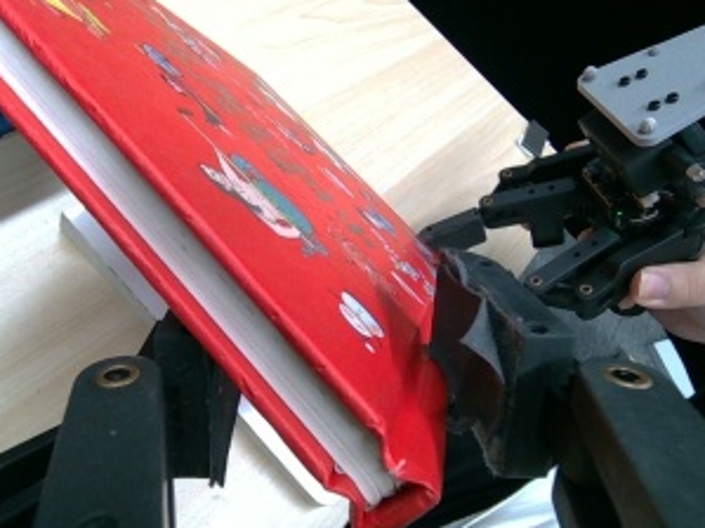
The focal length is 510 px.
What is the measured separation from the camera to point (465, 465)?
31.4cm

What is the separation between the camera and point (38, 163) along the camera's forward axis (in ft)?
0.78

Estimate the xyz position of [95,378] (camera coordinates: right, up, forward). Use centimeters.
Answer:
(-3.6, -1.6, 6.7)

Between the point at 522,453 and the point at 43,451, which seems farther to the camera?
the point at 522,453

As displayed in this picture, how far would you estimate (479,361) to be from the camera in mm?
86

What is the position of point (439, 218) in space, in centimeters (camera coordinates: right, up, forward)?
(6.0, 3.2, 36.9)

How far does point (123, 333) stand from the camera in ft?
0.73

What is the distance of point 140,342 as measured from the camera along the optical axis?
22.5 cm

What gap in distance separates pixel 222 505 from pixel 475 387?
16.7cm

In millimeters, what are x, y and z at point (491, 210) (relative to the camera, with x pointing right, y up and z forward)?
(78, 30, 300)

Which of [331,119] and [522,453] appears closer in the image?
[522,453]

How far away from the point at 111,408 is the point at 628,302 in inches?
10.54

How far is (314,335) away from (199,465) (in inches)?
1.11

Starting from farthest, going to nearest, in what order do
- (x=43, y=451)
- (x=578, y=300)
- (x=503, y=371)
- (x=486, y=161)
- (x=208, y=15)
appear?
(x=486, y=161), (x=208, y=15), (x=578, y=300), (x=503, y=371), (x=43, y=451)

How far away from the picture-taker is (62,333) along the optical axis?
210mm

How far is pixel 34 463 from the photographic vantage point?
6.1 cm

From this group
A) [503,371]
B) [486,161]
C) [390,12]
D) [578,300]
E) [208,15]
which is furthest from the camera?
[390,12]

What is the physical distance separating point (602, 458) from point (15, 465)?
0.07 metres

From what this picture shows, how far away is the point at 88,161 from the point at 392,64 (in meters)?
0.39

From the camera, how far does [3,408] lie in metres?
0.19

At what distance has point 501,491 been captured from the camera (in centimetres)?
31.1

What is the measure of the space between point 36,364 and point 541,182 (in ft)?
0.90

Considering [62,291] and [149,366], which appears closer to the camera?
[149,366]
